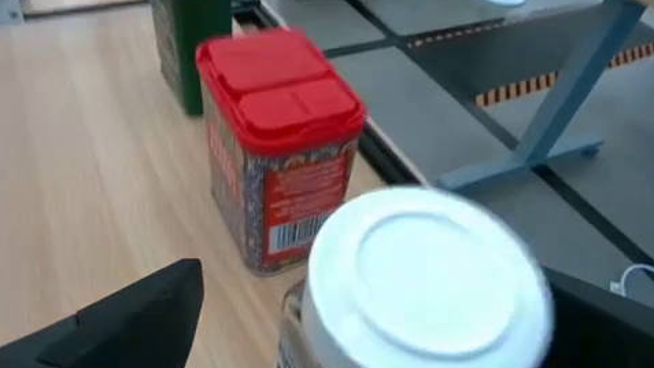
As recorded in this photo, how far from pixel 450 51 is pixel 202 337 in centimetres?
215.3

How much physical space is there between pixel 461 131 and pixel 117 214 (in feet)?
5.435

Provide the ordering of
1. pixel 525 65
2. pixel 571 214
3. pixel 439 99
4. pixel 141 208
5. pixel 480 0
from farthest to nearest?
1. pixel 480 0
2. pixel 525 65
3. pixel 439 99
4. pixel 571 214
5. pixel 141 208

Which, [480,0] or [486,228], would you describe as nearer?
[486,228]

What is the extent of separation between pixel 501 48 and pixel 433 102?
2.096 feet

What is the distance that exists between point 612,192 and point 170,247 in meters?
1.812

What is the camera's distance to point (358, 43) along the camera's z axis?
2.066 m

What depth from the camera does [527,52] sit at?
2.206 metres

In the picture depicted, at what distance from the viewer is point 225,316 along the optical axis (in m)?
0.186

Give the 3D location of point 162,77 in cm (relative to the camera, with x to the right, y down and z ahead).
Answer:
(-11.0, -7.1, 29.7)

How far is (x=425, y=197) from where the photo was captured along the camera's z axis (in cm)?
9.5

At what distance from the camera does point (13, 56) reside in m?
0.294

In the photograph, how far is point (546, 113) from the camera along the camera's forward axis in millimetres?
1437

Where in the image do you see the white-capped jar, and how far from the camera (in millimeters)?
(418, 302), 80 millimeters

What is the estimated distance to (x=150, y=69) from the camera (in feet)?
0.987

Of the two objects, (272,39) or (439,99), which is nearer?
(272,39)

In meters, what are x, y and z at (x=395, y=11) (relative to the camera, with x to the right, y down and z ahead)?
(0.347, -0.875, 2.307)

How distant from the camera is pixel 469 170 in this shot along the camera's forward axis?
151.9 cm
